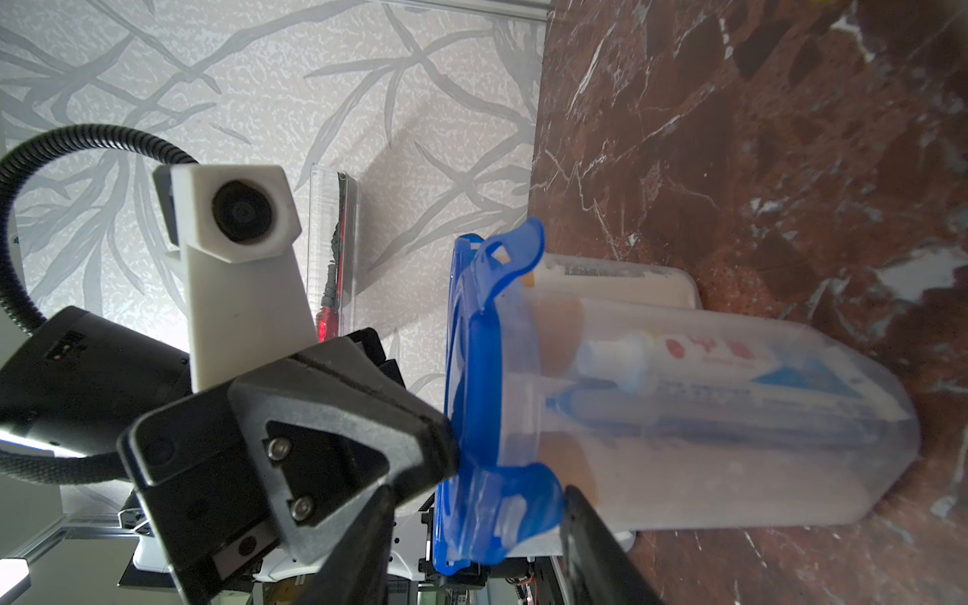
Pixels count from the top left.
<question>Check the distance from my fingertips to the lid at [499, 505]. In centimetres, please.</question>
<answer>1.0 centimetres</answer>
